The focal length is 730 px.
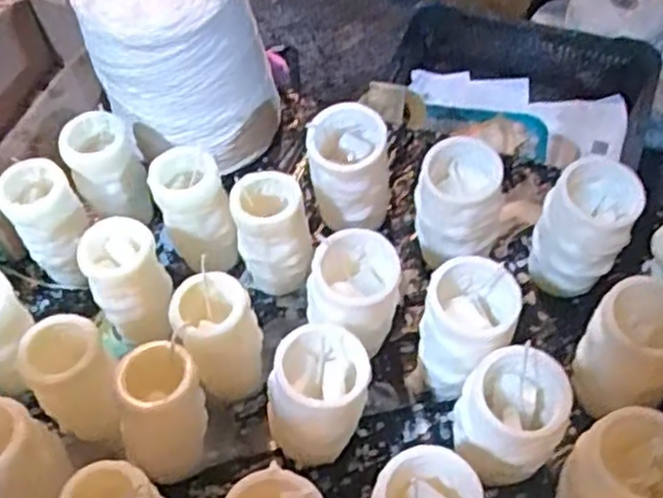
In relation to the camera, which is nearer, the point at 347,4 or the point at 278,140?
the point at 278,140

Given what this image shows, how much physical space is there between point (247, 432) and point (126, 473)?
13.9cm

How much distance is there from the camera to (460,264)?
0.489 m

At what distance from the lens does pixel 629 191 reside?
523 millimetres

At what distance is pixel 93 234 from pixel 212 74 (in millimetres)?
150

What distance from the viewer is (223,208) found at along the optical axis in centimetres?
55.7

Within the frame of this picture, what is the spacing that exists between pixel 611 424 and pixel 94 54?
44.2cm

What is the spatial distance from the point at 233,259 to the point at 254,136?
0.109m

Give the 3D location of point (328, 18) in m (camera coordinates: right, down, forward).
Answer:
(-0.007, -0.575, 1.828)

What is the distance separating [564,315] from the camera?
0.591 metres

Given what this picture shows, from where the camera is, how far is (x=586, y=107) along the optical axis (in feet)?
4.969

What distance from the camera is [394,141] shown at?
67.2 cm

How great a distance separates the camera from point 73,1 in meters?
0.554

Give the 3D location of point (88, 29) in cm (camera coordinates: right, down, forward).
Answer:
(-17.7, -15.9, 53.4)

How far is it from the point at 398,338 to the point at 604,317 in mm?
165

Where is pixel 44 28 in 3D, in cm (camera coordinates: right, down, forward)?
(-26.9, -20.6, 68.9)

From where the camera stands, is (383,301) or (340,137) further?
(340,137)

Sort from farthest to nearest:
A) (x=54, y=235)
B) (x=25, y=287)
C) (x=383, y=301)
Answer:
(x=25, y=287)
(x=54, y=235)
(x=383, y=301)

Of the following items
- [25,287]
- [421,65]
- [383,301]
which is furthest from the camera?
[421,65]

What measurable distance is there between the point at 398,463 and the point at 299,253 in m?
0.186

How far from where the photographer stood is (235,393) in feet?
1.808

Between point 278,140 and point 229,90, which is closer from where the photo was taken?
point 229,90

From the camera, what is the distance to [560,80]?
153.7cm
